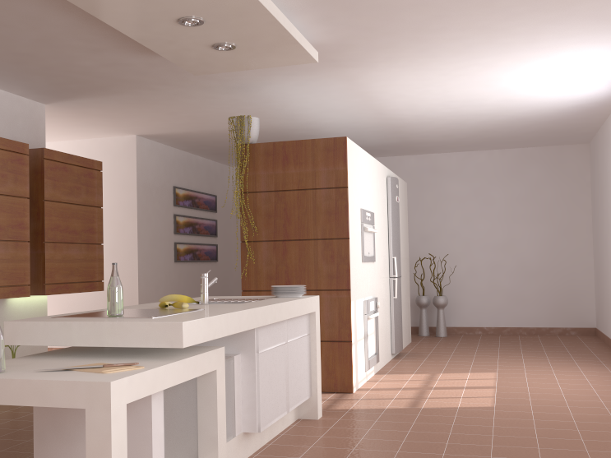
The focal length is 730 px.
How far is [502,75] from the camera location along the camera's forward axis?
5.99 m

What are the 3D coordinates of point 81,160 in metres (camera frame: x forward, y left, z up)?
(6.36, 1.98, 0.60)

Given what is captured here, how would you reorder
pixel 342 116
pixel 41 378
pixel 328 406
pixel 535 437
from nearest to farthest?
pixel 41 378 < pixel 535 437 < pixel 328 406 < pixel 342 116

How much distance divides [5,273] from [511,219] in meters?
6.82

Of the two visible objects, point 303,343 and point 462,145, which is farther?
point 462,145

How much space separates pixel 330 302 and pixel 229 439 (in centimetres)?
227

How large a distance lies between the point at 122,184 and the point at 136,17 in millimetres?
4449

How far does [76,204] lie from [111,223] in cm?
188

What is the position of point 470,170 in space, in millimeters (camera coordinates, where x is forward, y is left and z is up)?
(10111, -2257, 798)

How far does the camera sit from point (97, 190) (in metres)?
6.61

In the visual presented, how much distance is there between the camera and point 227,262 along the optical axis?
1072cm

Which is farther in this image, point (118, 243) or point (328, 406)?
point (118, 243)

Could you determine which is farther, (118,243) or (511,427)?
(118,243)

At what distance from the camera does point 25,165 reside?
5.60 metres

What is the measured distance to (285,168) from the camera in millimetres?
5857

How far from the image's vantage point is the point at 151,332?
2.81 m

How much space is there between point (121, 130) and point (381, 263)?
315cm

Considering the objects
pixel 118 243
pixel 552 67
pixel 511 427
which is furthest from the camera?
pixel 118 243

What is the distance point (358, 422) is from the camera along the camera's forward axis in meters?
4.63

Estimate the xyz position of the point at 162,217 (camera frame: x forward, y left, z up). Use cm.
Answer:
(870, 172, 14)

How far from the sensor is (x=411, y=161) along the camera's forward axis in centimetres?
1033

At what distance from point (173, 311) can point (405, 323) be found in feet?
18.7

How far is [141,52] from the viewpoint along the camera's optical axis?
5.01 m
